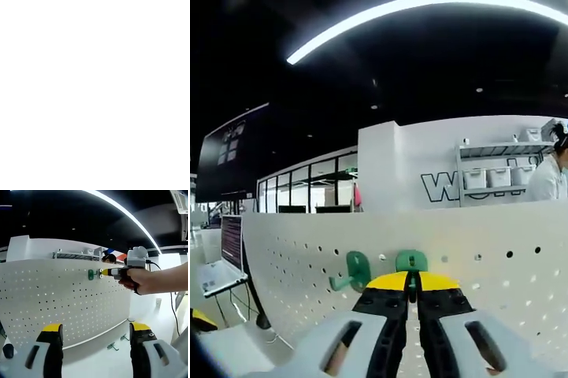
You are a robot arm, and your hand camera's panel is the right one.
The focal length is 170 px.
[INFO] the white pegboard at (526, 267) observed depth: 0.08 m
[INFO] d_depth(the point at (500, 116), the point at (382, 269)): 1.91 m
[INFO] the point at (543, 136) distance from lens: 1.46 m
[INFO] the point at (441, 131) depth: 2.52 m
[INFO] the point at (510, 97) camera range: 1.70 m
